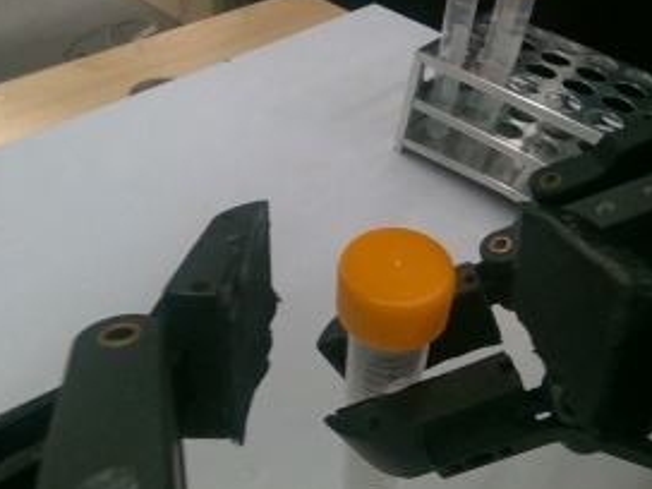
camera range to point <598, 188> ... 12 centimeters
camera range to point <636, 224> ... 11 centimeters
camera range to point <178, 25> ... 191 centimeters
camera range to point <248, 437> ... 21 centimeters
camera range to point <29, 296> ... 24 centimeters
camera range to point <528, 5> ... 28 centimeters
